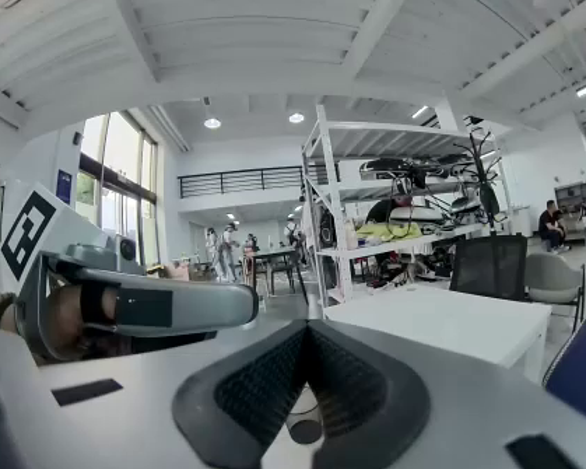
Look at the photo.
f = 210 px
| depth of the spot at pixel (417, 146) | 5.6ft. |
| which farther the spot at pixel (386, 245) or the spot at pixel (175, 219) | The spot at pixel (175, 219). |
| point-to-point distance the spot at pixel (386, 245)–the spot at pixel (417, 146) | 3.8ft. |
| estimated 3D distance, the spot at pixel (146, 266) to the spot at pixel (202, 34) | 17.6ft. |
| the spot at pixel (146, 266) depth from viewpoint | 16.1ft. |
